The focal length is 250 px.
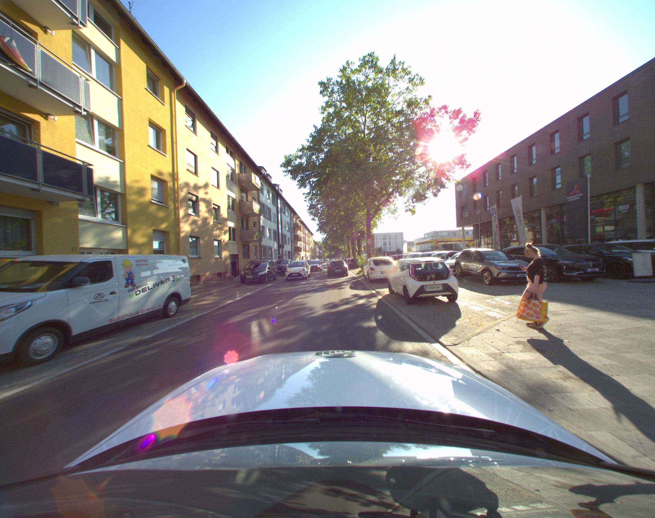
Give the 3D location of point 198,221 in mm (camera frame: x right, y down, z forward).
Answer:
(-9225, -2438, 16889)

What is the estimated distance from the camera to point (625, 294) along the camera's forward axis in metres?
7.39

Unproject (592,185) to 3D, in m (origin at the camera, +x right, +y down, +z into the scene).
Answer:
(20.39, -5.60, 19.22)

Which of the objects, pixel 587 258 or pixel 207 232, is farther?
pixel 207 232

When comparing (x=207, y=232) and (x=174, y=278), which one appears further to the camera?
(x=207, y=232)

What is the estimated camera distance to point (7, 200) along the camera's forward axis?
6924mm

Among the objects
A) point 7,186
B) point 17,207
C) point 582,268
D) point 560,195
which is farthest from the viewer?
point 560,195

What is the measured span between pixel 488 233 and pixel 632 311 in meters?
31.8

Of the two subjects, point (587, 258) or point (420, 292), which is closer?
point (420, 292)

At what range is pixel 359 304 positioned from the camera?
8.43 m

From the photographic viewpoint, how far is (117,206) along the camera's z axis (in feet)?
35.8

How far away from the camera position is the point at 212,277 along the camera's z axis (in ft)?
60.5

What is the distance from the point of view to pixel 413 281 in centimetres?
778

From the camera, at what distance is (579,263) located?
1009 cm

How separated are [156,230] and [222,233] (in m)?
7.75

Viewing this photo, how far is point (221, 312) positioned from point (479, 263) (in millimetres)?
11337

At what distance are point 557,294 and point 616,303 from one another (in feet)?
5.23

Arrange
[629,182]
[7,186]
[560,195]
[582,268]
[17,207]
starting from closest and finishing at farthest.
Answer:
[7,186] → [17,207] → [582,268] → [629,182] → [560,195]

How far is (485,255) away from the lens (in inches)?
462

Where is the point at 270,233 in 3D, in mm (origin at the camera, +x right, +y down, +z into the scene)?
(-9133, -3468, 36146)

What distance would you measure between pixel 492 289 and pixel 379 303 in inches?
202

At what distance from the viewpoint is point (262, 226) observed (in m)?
32.1

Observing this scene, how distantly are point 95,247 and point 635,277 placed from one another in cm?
2135
